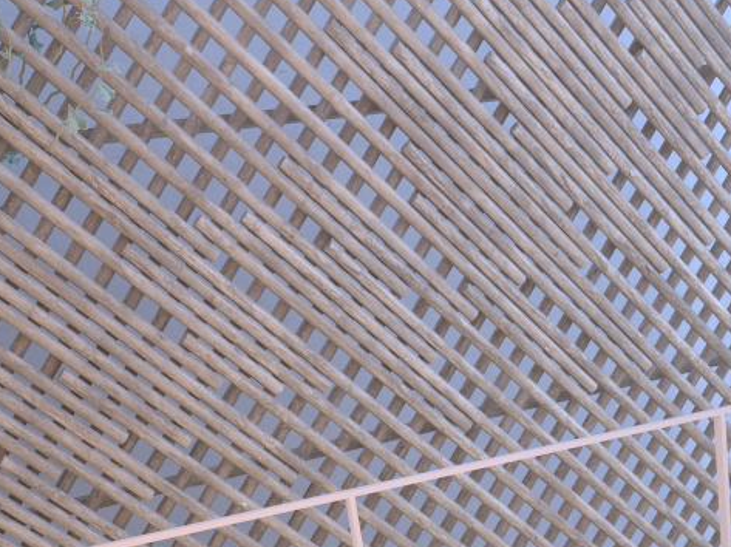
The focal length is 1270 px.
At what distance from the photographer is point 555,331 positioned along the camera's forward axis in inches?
144

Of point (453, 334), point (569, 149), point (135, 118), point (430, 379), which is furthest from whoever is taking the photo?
point (453, 334)

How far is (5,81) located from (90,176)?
0.78 ft

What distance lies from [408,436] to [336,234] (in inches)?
20.5

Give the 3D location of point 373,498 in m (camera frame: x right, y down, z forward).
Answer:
(0.02, 0.56, 3.44)

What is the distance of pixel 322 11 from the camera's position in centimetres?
474

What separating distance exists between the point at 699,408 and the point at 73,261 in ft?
6.08

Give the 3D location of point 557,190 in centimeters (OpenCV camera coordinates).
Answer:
(51, -20, 367)

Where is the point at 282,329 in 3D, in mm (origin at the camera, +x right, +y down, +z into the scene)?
(-203, 135, 3290)

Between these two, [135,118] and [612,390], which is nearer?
[612,390]

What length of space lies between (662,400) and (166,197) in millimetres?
1748

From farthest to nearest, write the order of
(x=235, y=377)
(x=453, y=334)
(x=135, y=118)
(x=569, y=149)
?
(x=453, y=334) > (x=135, y=118) > (x=569, y=149) > (x=235, y=377)

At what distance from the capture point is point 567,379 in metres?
3.67

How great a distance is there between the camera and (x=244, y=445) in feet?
10.6

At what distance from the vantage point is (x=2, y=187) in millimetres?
4352

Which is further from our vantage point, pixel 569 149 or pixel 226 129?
pixel 569 149

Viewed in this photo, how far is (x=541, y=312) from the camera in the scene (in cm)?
364

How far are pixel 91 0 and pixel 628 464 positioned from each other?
2.87 m

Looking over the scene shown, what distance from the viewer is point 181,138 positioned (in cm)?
321

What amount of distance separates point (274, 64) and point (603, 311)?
1081 mm

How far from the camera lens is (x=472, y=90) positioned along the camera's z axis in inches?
145

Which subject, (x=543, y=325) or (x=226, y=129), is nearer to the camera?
(x=226, y=129)

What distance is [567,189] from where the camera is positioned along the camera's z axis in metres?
3.69
